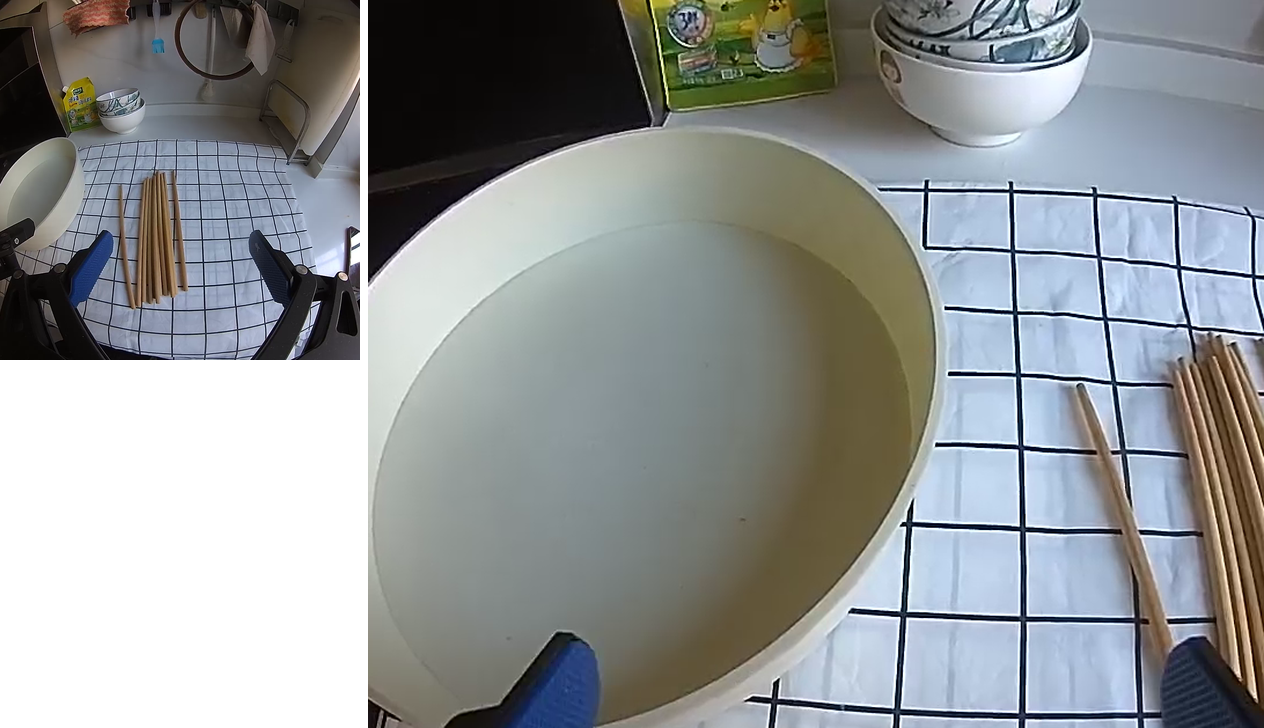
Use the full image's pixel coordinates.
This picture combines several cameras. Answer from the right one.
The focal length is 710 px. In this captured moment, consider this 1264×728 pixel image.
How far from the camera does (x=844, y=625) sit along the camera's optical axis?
0.262 metres

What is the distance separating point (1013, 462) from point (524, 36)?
0.410 metres

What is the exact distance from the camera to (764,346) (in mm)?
318

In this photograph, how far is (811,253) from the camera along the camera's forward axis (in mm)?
349

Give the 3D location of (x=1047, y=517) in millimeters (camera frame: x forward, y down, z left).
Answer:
(278, 63, -96)

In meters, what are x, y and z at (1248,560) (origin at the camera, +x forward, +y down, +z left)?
(0.249, 0.080, -0.182)

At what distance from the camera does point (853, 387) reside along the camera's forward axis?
0.985 ft

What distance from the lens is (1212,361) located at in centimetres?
30.6

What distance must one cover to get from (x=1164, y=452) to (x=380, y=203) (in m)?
0.595

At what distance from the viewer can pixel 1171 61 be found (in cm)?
44.7

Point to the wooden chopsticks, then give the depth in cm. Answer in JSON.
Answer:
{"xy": [1251, 546], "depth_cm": 25.2}

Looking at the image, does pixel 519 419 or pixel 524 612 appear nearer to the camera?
pixel 524 612

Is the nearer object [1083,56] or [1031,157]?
[1083,56]

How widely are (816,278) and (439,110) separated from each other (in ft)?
1.163

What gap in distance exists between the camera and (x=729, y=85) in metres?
0.483

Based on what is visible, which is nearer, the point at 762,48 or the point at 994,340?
the point at 994,340

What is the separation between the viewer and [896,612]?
262 millimetres

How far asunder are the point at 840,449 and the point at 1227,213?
0.847 ft
